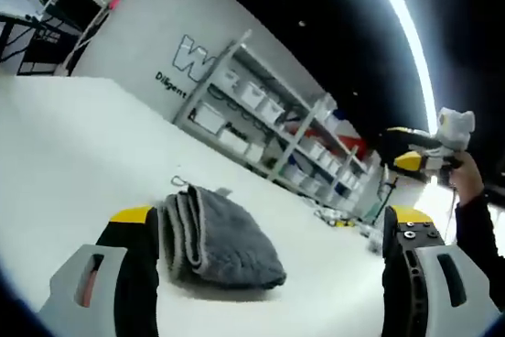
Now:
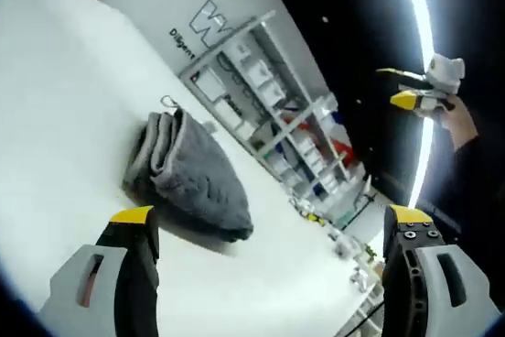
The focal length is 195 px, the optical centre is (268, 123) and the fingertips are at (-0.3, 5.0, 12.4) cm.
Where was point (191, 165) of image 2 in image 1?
[220, 244]
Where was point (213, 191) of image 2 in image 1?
[245, 260]
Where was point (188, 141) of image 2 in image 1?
[210, 219]
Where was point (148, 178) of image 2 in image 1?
[190, 270]
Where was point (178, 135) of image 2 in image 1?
[200, 218]
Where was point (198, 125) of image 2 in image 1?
[212, 195]
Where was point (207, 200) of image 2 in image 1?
[242, 269]
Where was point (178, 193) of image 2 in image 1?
[218, 275]
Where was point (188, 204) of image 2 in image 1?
[227, 279]
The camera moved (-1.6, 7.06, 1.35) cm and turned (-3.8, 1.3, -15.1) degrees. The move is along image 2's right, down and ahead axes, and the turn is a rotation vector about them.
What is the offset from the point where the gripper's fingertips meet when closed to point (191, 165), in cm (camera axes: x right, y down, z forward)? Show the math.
Match in image 1: (220, 244)
Lens distortion: too large to triangulate
Estimated depth ≈ 19.1 cm
Right of the camera ≈ -8.1 cm
Down from the camera ≈ 4.4 cm
Offset = (right, down, depth) - fingertips = (-8.1, 4.4, 19.1) - (-0.3, 5.0, 12.4) = (-7.8, -0.6, 6.7) cm
Between the fingers? no
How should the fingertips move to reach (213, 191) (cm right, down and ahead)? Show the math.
Match in image 1: (245, 260)
Lens distortion: too large to triangulate
Estimated depth ≈ 19.0 cm
Right of the camera ≈ -5.8 cm
Down from the camera ≈ 7.2 cm
Offset = (right, down, depth) - fingertips = (-5.8, 7.2, 19.0) - (-0.3, 5.0, 12.4) = (-5.5, 2.2, 6.6) cm
Between the fingers? no
